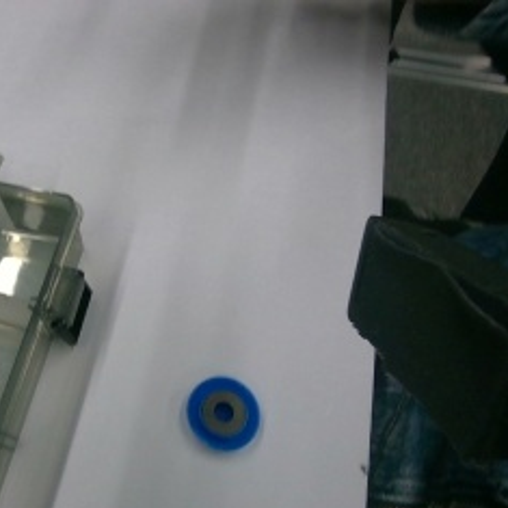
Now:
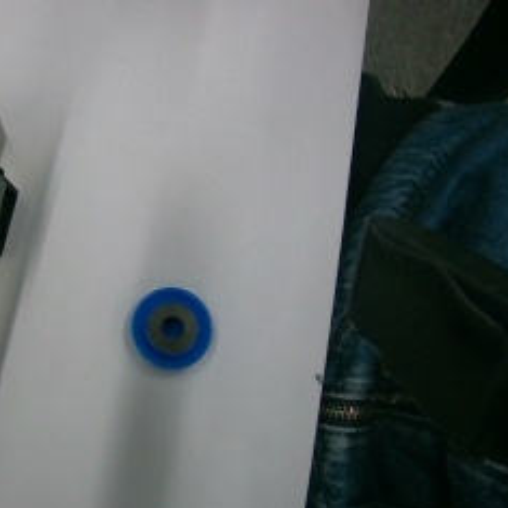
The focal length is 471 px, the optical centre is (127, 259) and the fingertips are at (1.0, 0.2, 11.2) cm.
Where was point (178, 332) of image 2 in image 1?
[229, 417]
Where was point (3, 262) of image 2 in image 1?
[76, 351]
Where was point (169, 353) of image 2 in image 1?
[221, 436]
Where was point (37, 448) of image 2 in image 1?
out of view
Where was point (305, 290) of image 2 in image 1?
[345, 385]
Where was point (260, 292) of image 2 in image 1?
[303, 385]
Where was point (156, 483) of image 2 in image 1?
out of view
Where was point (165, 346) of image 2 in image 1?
[217, 429]
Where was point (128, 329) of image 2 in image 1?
[183, 412]
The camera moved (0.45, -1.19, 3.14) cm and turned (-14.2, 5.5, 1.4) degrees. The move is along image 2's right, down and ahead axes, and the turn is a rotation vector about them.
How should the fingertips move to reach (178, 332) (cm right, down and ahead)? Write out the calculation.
In image 1: (229, 417)
Lens distortion: small
Without the rotation = (229, 417) rotated by (14.2, -5.5, -1.4) degrees = (181, 291)
Disparity in y = 291 − 332 = -41 px
Pixels from centre = 291 − 259 = 32 px
Depth = (focal length × move down − pixels from centre × move ahead) / disparity = (471 × (-1.19) − 32 × 3.14) / (-41) = (-560.49 − 100.48) / (-41) = -660.97 / (-41) = 16.1 cm
Right of the camera = (x − centre x) × depth / focal length = (178 − 127) × 16.1 / 471 = 1.7 cm
Down from the camera = (y − centre y) × depth / focal length = (332 − 259) × 16.1 / 471 = 2.5 cm
From the fingertips = (right, down, depth) − fingertips = (1.7, 2.5, 16.1) − (1.0, 0.2, 11.2) = (0.7, 2.3, 4.9) cm
Is that point where the fingertips would close? no
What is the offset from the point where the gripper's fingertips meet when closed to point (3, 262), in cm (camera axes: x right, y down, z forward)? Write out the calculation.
In image 1: (76, 351)
Lens distortion: small
Without the rotation = (76, 351) rotated by (14.2, -5.5, -1.4) degrees = (32, 235)
Disparity in x = 32 − 3 = 29 px
Pixels from centre = 32 − 127 = -95 px
Depth = (focal length × move right − pixels from centre × move ahead) / disparity = (471 × 0.45 − (-95) × 3.14) / 29 = (211.95 − (-298.3)) / 29 = 510.25 / 29 = 17.6 cm
Right of the camera = (x − centre x) × depth / focal length = (3 − 127) × 17.6 / 471 = -4.6 cm
Down from the camera = (y − centre y) × depth / focal length = (262 − 259) × 17.6 / 471 = 0.1 cm
From the fingertips = (right, down, depth) − fingertips = (-4.6, 0.1, 17.6) − (1.0, 0.2, 11.2) = (-5.6, -0.1, 6.4) cm
Is that point where the fingertips would close? no
